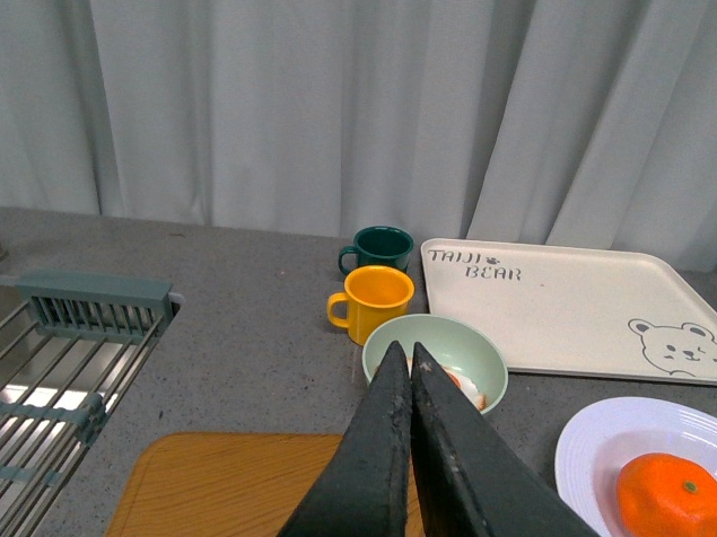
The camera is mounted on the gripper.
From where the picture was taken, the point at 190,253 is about 0.67 m away.
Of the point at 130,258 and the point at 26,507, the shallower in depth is the point at 26,507.
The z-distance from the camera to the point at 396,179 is 0.66 m.
